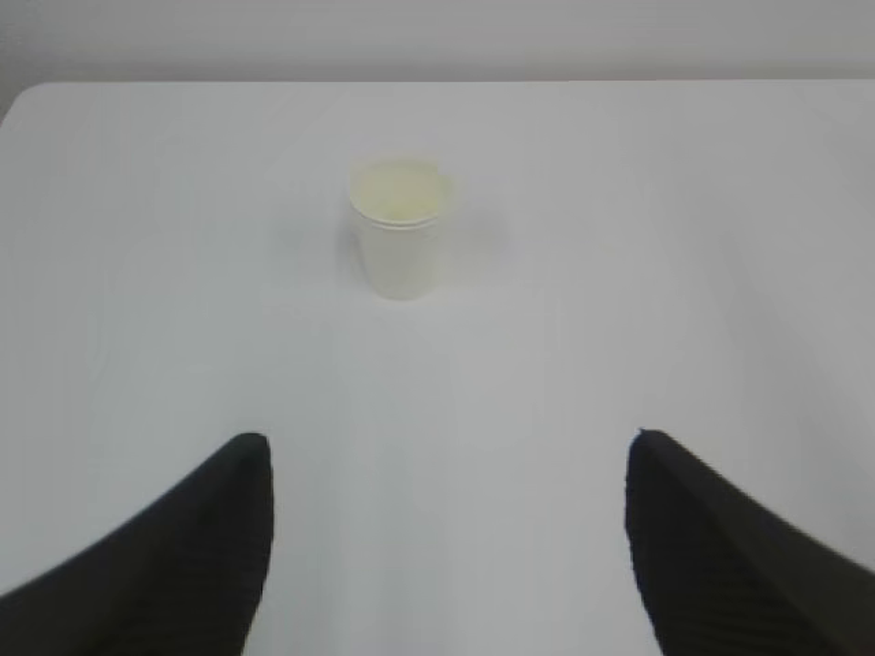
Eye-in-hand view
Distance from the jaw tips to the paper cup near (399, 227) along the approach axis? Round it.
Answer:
Moving straight along its axis, the tool tip reaches the level of the paper cup near (399, 227) after 32 centimetres.
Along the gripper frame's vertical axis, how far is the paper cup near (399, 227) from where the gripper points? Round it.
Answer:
The up/down offset of the paper cup near (399, 227) from the tool axis, in the gripper frame, is 3 centimetres down.
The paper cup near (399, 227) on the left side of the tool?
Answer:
yes
